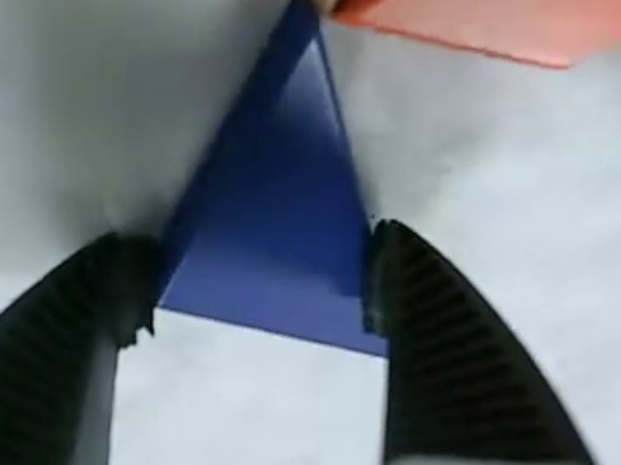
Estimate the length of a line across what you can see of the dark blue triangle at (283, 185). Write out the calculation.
True span ≈ 2.8 cm
Opposite edges: (179, 201), (356, 174)
Span in the image = √((356 − 179)² + (201 − 174)²) = 179 px
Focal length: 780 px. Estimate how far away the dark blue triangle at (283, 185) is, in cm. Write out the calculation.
Depth = focal length × true span ÷ span in the image = 780 × 2.8 ÷ 179 = 12.2 cm
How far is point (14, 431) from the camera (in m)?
0.088
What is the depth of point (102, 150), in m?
0.115
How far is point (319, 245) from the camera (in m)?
0.123
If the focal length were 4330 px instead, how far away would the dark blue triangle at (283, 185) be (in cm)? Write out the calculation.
Depth = focal length × true span ÷ span in the image = 4330 × 2.8 ÷ 179 = 67.7 cm
